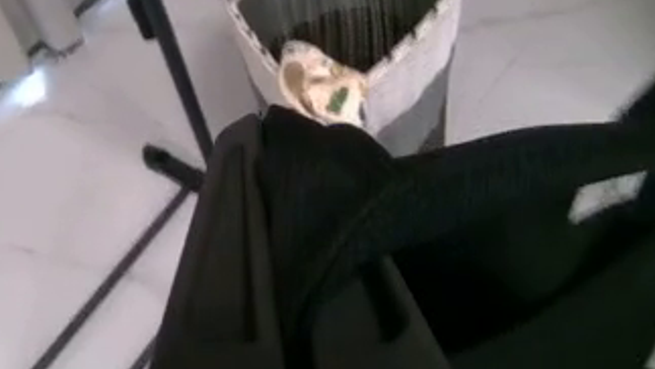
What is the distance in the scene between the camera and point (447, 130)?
127.3cm

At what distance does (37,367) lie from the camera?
1046mm

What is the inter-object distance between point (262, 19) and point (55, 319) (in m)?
0.640

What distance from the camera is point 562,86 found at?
4.326 feet

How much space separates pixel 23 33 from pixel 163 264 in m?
0.662

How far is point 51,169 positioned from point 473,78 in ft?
2.822

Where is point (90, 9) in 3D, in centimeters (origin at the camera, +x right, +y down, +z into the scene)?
(-57.4, -42.7, 152.1)

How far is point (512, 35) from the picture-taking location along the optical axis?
1.394m

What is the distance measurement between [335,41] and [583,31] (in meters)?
0.497

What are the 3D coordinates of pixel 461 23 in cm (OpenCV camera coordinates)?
(27.2, -33.6, 142.6)

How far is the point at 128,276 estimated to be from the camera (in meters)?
1.136

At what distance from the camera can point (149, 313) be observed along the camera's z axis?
1.100 m

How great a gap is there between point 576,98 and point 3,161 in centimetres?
113.6

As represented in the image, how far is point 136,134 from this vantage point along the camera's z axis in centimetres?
131.9

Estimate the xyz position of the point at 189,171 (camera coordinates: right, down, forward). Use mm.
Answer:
(-260, -24, 1224)

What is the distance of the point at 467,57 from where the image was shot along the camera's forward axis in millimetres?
1374

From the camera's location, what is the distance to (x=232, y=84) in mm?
1376

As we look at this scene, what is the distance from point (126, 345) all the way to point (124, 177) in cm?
34.8
